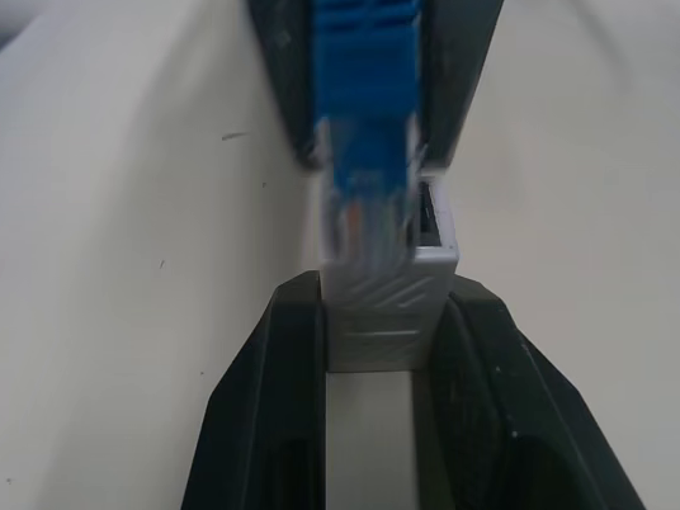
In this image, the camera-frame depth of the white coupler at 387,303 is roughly 7.6 centimeters.
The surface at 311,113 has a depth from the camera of 6.8 centimeters.
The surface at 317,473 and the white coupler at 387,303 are 2.6 centimeters apart.
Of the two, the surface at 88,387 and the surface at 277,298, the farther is the surface at 88,387.
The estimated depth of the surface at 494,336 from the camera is 7.0 centimeters.
